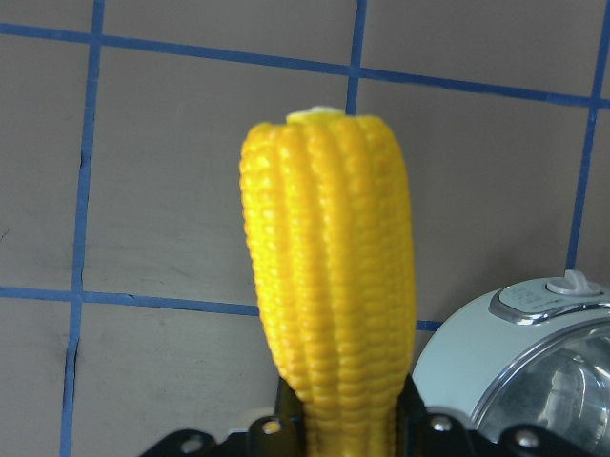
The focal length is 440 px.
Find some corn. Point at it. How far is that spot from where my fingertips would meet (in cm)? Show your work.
Where the fingertips would meet: at (341, 388), depth ≈ 16.0 cm
Corn: at (329, 276), depth ≈ 11.7 cm
Ahead = object depth - fingertip depth = 11.7 - 16.0 = -4.3 cm
Right of the fingertips ≈ -0.6 cm
Down from the fingertips ≈ -4.6 cm
Straight-line distance = √(ahead² + right² + down²) = √((-4.3)² + (-0.6)² + (-4.6)²) = 6.3 cm
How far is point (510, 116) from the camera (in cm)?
43.2
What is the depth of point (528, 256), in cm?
44.3
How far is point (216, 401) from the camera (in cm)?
43.2
